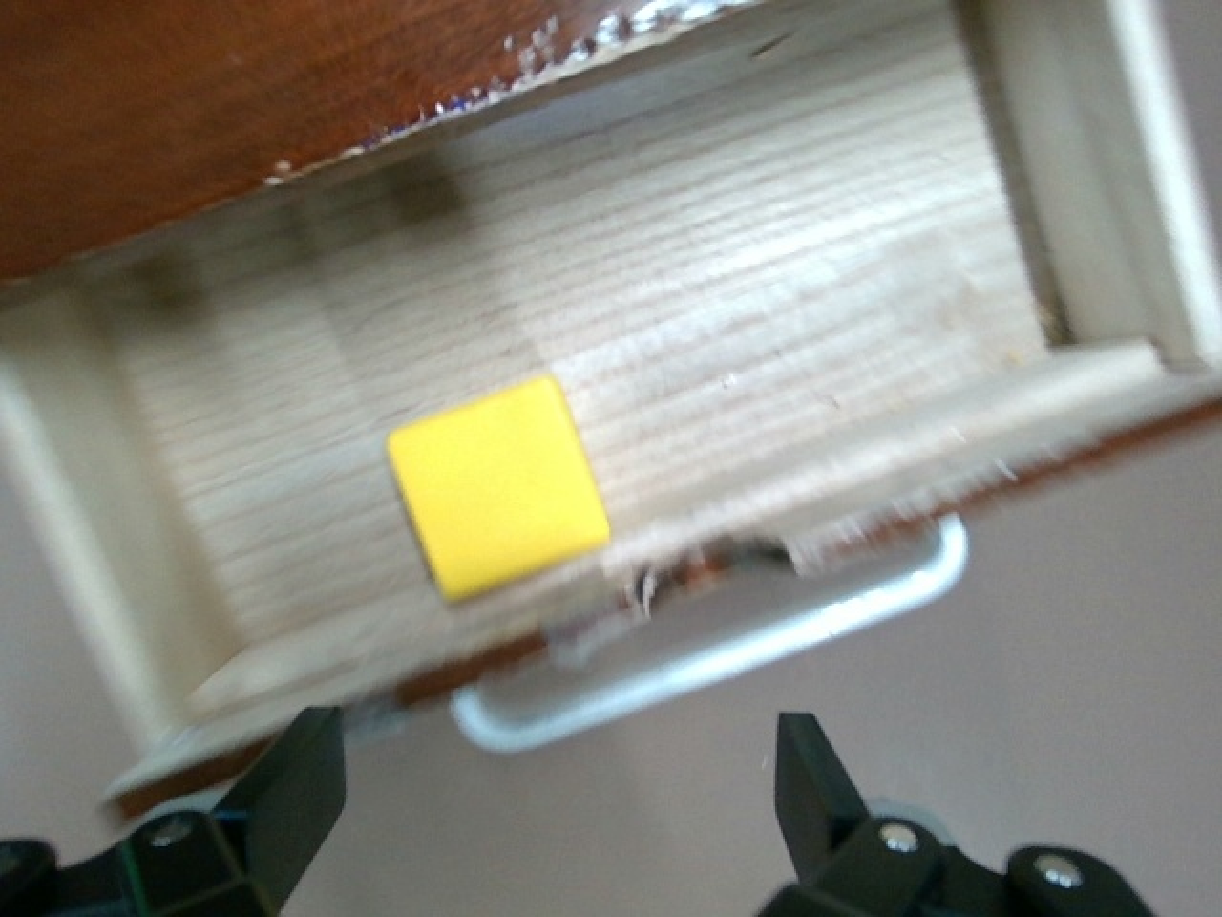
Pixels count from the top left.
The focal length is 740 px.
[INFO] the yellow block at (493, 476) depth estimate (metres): 0.203
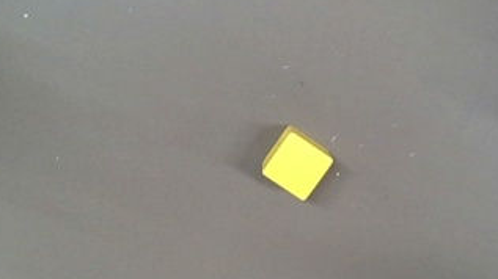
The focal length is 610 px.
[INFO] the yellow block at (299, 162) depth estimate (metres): 0.576
